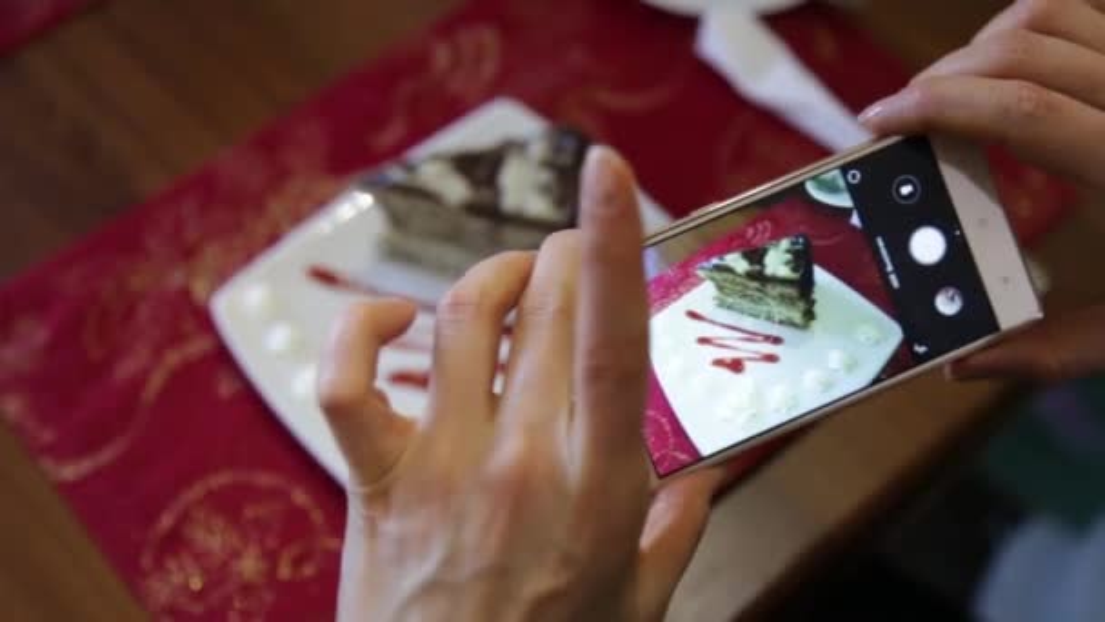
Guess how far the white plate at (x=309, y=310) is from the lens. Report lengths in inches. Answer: About 30.5 in.
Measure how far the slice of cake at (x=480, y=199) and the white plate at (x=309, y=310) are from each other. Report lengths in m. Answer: About 0.092 m.
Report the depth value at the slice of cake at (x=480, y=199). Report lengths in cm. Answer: About 78.0 cm.
